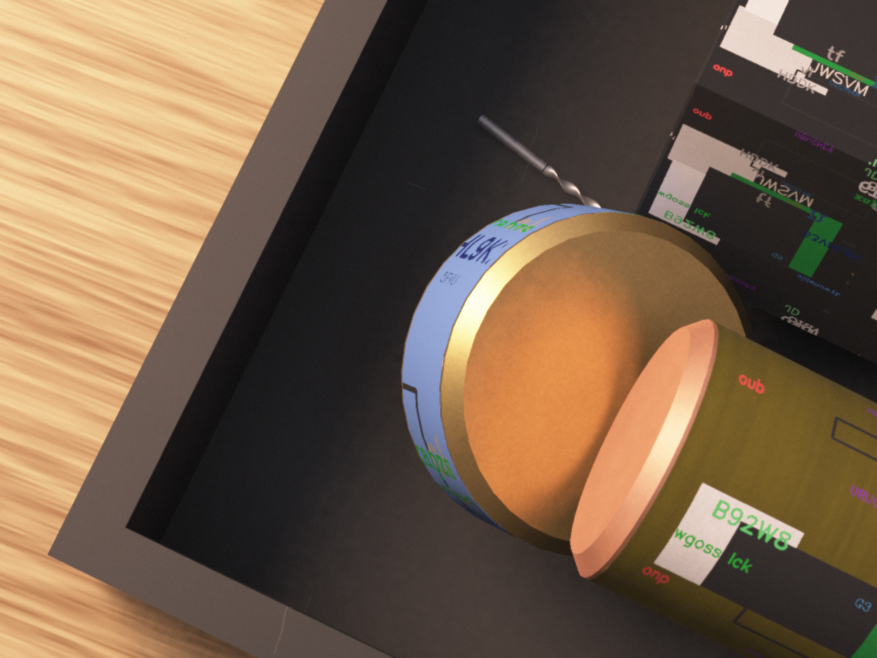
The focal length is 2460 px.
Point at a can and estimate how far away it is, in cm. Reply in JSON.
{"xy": [545, 354], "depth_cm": 58.8}
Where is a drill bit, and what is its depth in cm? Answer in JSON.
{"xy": [532, 159], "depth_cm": 66.9}
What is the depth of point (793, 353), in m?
0.67
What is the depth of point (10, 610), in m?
0.66
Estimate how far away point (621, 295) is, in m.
0.59
